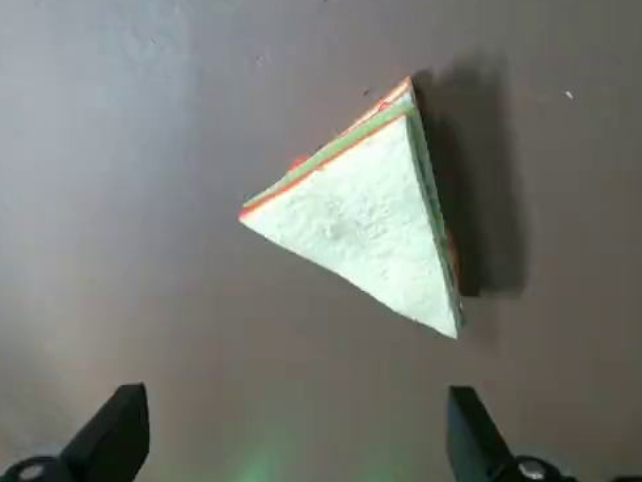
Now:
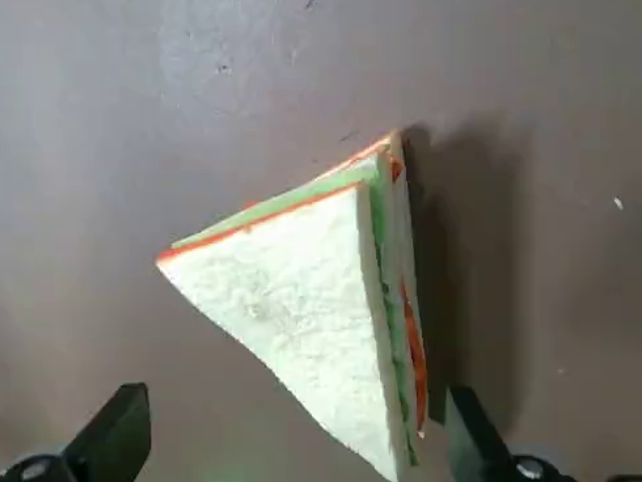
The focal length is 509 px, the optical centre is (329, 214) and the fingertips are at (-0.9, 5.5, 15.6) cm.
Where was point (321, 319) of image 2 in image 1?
[386, 222]
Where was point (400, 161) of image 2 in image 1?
[414, 99]
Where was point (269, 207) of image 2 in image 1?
[335, 147]
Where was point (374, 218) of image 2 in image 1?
[414, 138]
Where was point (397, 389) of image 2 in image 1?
[447, 263]
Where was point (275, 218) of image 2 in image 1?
[344, 153]
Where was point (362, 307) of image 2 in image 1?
[418, 202]
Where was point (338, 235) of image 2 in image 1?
[395, 152]
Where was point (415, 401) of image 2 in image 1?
[456, 276]
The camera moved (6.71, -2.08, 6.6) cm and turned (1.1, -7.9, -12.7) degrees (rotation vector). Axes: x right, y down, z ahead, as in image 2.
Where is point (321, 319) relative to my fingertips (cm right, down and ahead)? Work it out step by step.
In image 1: (386, 222)
Lens distortion: small
With the camera's turn undone = (386, 222) rotated by (-1.1, 7.9, 12.7) degrees = (454, 253)
Disparity in x = 454 - 321 = 133 px
Pixels from centre = 454 - 329 = 125 px
Depth = (focal length * move right - pixels from centre * move ahead) / disparity = (509 * 6.71 - 125 * 6.6) / 133 = (3415.39 - 825) / 133 = 2590.39 / 133 = 19.5 cm
Right of the camera = (x - centre x) * depth / focal length = (321 - 329) * 19.5 / 509 = -0.3 cm
Down from the camera = (y - centre y) * depth / focal length = (319 - 214) * 19.5 / 509 = 4.0 cm
Offset = (right, down, depth) - fingertips = (-0.3, 4.0, 19.5) - (-0.9, 5.5, 15.6) = (0.6, -1.5, 3.9) cm
Between the fingers? no
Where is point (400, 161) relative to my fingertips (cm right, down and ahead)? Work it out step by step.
In image 1: (414, 99)
Lens distortion: small
With the camera's turn undone = (414, 99) rotated by (-1.1, 7.9, 12.7) degrees = (511, 135)
Disparity in x = 511 - 400 = 111 px
Pixels from centre = 511 - 329 = 182 px
Depth = (focal length * move right - pixels from centre * move ahead) / disparity = (509 * 6.71 - 182 * 6.6) / 111 = (3415.39 - 1201.2) / 111 = 2214.19 / 111 = 19.9 cm
Right of the camera = (x - centre x) * depth / focal length = (400 - 329) * 19.9 / 509 = 2.8 cm
Down from the camera = (y - centre y) * depth / focal length = (161 - 214) * 19.9 / 509 = -2.1 cm
Offset = (right, down, depth) - fingertips = (2.8, -2.1, 19.9) - (-0.9, 5.5, 15.6) = (3.7, -7.6, 4.3) cm
Between the fingers? no
